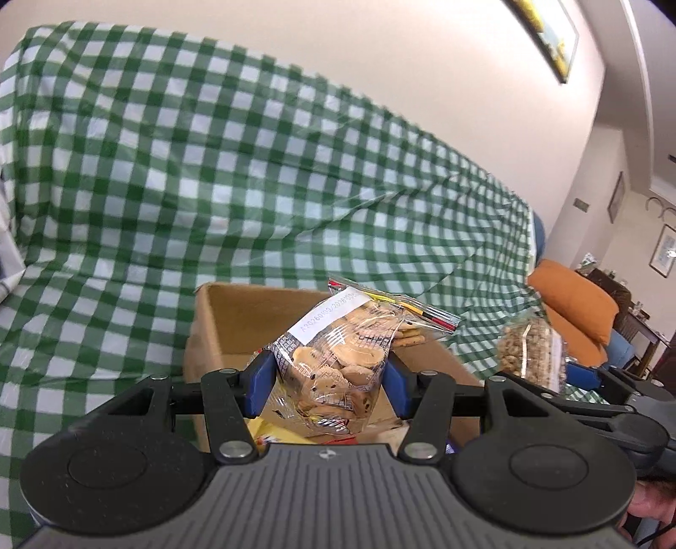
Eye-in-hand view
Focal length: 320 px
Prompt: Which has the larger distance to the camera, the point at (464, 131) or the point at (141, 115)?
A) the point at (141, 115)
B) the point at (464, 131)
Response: B)

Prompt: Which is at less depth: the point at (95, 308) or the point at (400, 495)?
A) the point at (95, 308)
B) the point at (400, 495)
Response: B)

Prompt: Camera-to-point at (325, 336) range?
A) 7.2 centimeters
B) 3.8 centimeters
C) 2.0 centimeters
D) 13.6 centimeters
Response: D)

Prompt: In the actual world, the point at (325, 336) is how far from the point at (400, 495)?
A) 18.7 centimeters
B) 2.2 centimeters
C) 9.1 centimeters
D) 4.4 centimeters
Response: C)

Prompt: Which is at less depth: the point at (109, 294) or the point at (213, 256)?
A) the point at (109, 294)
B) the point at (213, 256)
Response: A)

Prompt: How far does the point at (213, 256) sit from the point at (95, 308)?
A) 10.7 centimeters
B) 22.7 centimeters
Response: B)

